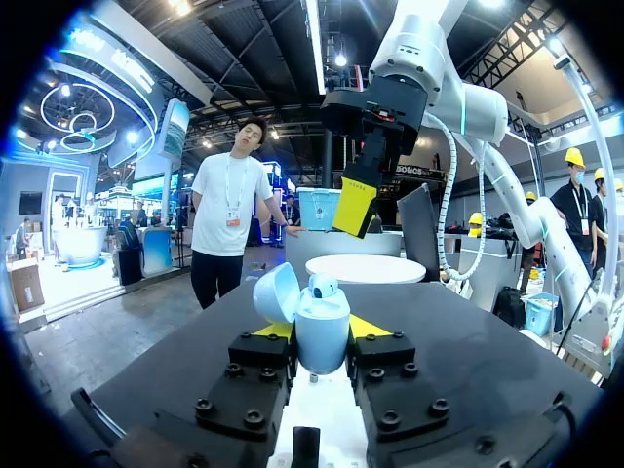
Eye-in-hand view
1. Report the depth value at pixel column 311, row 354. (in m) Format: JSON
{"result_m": 0.09}
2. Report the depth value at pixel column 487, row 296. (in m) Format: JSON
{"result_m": 1.44}
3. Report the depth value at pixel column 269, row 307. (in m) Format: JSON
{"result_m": 0.09}
